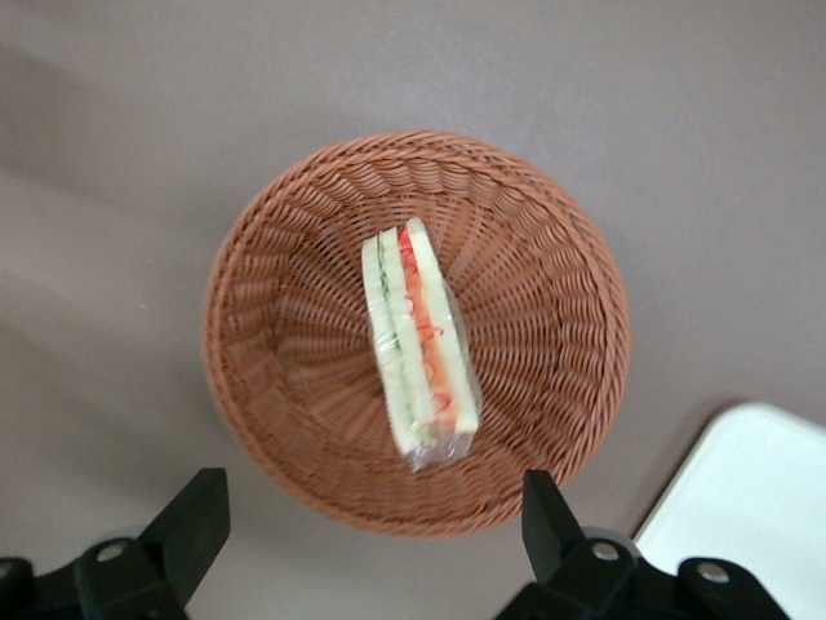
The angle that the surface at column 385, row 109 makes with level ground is 0°.
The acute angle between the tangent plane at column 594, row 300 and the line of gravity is 23°.
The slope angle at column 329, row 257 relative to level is 5°.
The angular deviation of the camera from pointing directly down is 14°.
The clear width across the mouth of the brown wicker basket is 27.5 centimetres.
